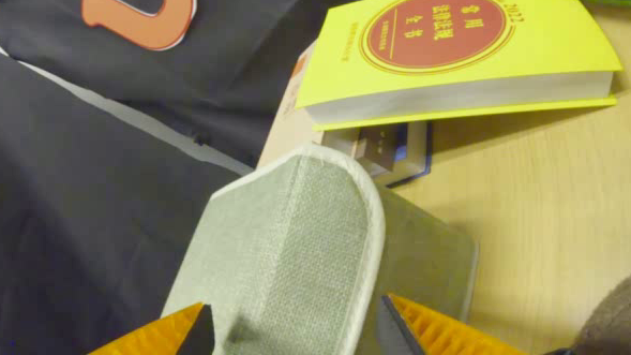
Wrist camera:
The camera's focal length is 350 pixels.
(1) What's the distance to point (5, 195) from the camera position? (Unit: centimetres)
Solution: Depth: 76.0 centimetres.
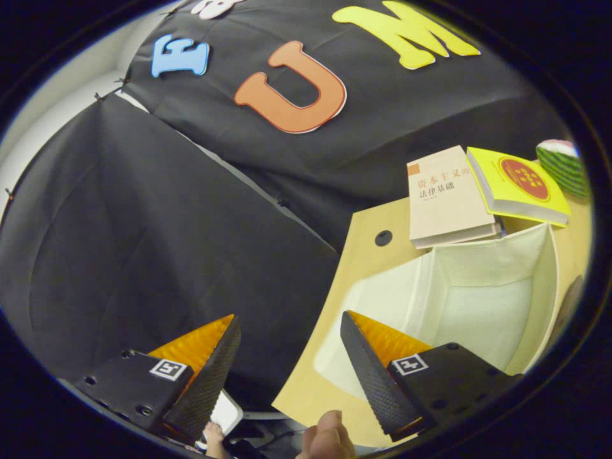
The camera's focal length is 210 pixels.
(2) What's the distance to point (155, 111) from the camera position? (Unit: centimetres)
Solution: Depth: 63.8 centimetres.
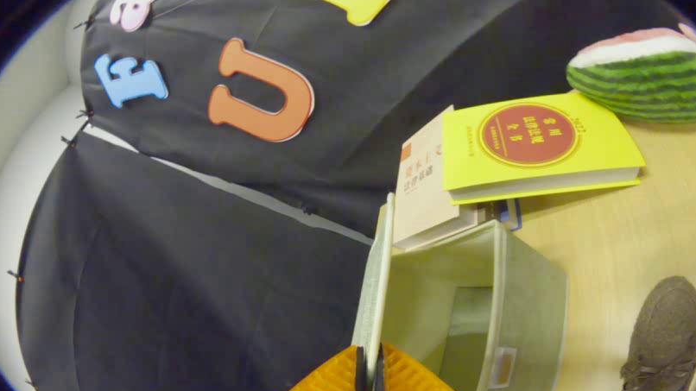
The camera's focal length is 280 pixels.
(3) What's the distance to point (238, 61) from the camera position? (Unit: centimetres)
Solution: Depth: 60.6 centimetres.
